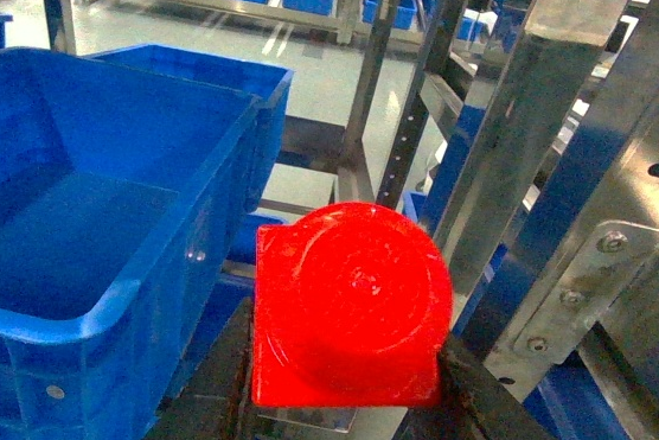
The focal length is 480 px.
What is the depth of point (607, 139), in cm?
26.4
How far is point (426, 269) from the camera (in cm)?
7.4
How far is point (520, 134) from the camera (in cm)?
22.5
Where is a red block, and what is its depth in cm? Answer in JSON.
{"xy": [353, 307], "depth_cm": 7.0}
